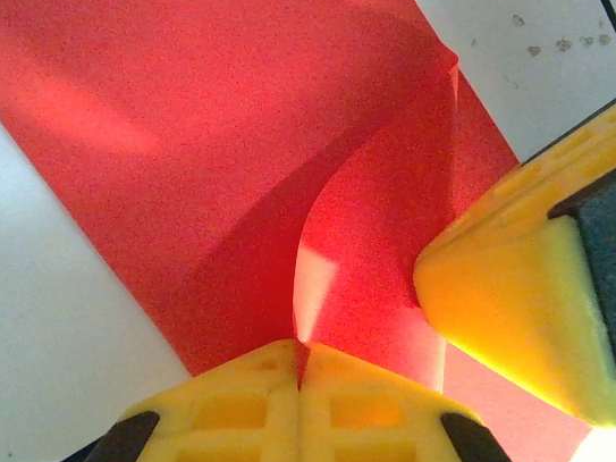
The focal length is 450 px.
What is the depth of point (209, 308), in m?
0.092
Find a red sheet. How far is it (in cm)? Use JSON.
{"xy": [202, 85], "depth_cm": 9.7}
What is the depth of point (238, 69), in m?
0.100
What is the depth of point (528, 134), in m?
0.124
